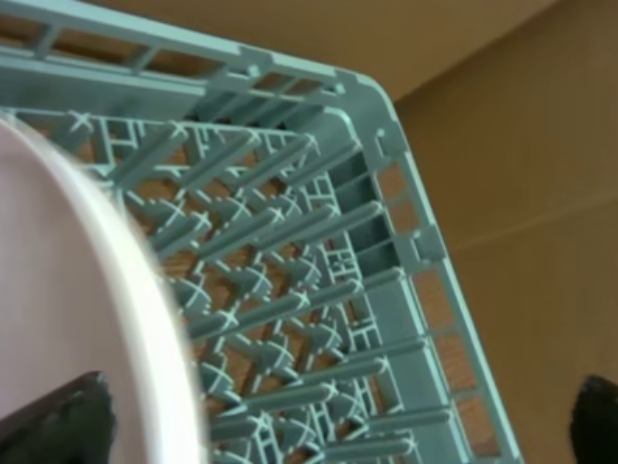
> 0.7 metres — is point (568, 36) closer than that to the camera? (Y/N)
Y
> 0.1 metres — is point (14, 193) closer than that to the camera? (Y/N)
N
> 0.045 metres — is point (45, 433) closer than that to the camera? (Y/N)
N
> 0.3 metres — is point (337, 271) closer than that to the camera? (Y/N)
N
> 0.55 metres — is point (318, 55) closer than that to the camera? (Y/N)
Y
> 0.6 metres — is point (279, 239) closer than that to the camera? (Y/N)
Y
